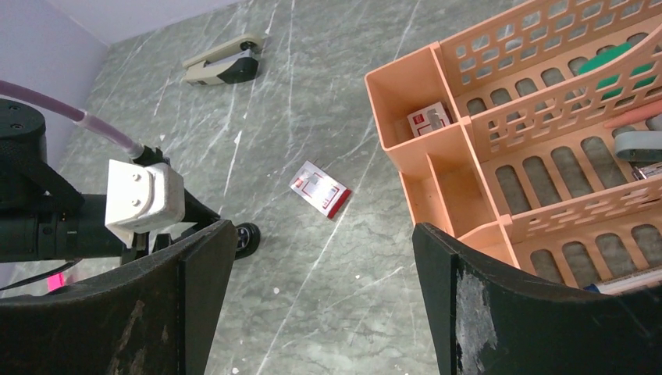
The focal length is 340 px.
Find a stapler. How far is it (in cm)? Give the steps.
Location: (224, 66)
Opposite edges: (222, 44), (224, 83)
Size in the image = sqrt((224 - 222)^2 + (83 - 44)^2) = 39 px
True size: about 6.0 cm
Depth = focal length * true size / size in the image = 340 * 6.0 / 39 = 52.3 cm
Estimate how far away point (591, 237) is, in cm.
26.2
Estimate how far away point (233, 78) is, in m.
0.522
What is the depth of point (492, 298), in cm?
7.3
